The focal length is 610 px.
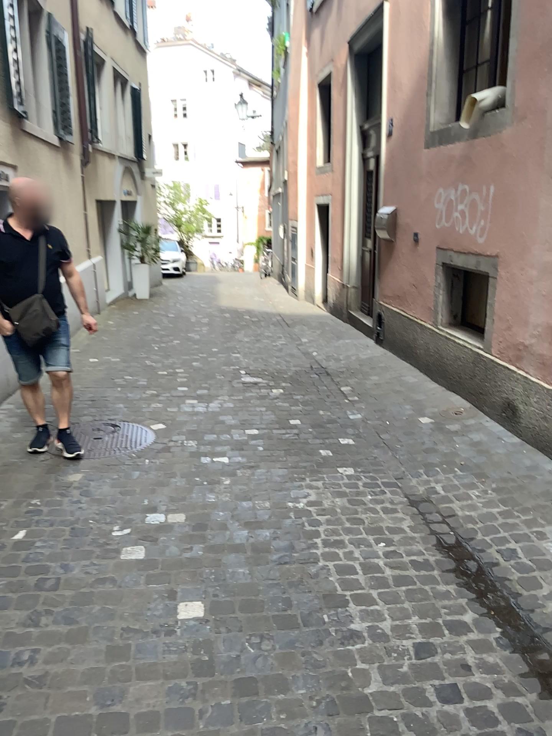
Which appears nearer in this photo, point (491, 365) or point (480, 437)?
point (480, 437)

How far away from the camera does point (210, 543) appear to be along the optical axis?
2662mm

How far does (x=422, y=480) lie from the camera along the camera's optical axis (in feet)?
10.9

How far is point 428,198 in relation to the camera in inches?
197

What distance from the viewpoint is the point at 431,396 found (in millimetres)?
4637

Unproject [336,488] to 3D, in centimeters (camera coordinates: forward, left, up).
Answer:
(323, -33, -68)

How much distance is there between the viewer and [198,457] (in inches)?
142

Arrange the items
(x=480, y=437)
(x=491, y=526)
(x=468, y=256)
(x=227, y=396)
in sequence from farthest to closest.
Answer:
1. (x=227, y=396)
2. (x=468, y=256)
3. (x=480, y=437)
4. (x=491, y=526)

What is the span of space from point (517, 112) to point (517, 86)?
5.7 inches

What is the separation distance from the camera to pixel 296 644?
2.06m

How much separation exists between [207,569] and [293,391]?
8.35ft

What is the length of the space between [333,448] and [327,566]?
1.30 m

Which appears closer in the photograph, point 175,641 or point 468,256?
point 175,641

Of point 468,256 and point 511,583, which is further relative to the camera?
point 468,256

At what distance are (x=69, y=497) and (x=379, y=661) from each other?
68.9 inches

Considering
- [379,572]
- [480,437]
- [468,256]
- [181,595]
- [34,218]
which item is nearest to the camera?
[181,595]

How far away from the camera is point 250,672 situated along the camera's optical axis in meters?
1.92

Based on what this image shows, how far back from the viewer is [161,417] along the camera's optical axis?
4.28 m

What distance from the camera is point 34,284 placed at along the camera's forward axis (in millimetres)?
3471

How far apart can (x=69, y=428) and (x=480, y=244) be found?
301 cm

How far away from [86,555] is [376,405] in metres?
2.55

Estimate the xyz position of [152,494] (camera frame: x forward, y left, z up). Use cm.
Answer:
(310, 62, -68)

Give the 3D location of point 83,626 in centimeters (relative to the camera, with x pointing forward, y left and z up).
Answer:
(212, 66, -92)
